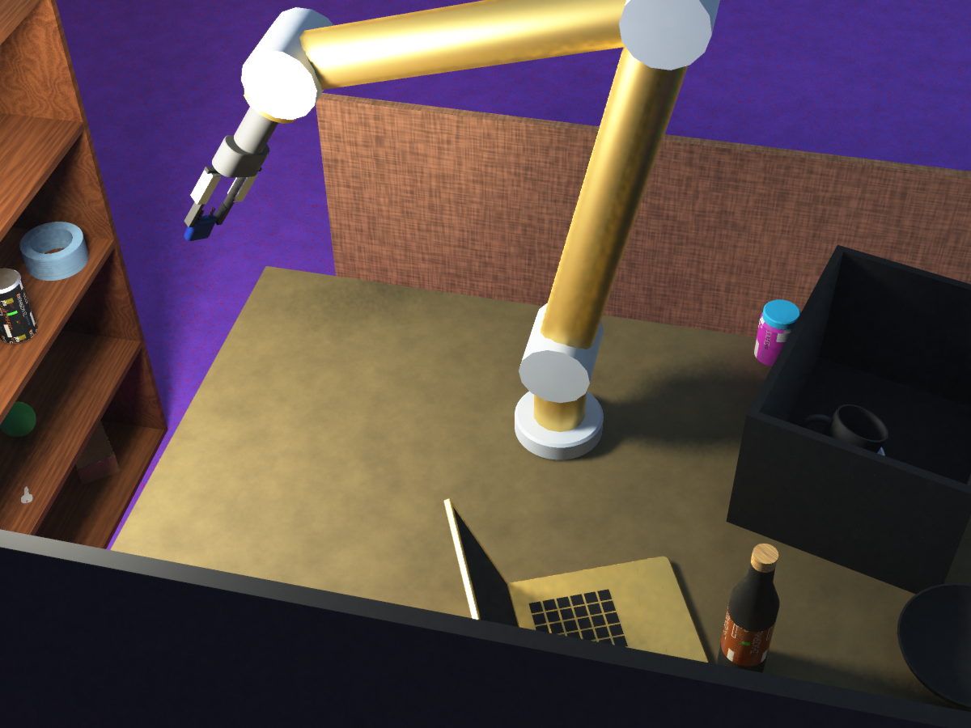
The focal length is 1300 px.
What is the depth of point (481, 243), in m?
2.580
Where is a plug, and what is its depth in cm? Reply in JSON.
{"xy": [201, 226], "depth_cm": 186.6}
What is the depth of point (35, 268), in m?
2.356
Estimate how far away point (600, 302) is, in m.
1.759
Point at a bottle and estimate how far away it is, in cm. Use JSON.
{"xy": [752, 614], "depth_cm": 156.6}
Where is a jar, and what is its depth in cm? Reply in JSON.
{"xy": [774, 329], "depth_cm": 202.5}
